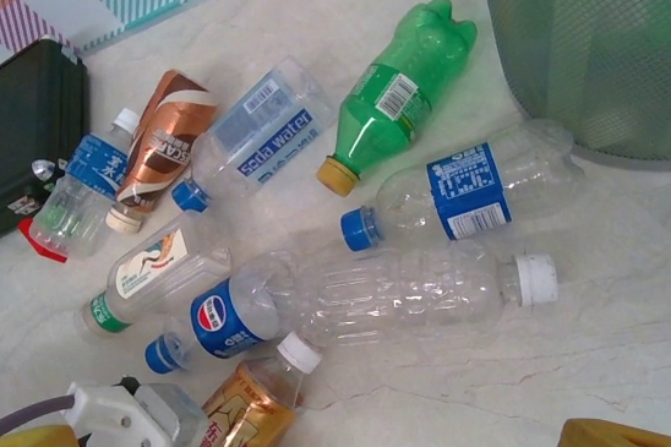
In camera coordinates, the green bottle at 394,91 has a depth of 34.5cm.
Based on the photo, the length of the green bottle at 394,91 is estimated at 15.5cm.
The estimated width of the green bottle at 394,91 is 5.9cm.
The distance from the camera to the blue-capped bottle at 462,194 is 30.3cm.
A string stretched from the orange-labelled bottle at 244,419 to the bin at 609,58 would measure 29.1cm.
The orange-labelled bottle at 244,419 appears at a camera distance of 32.3cm.
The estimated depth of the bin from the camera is 22.8cm.
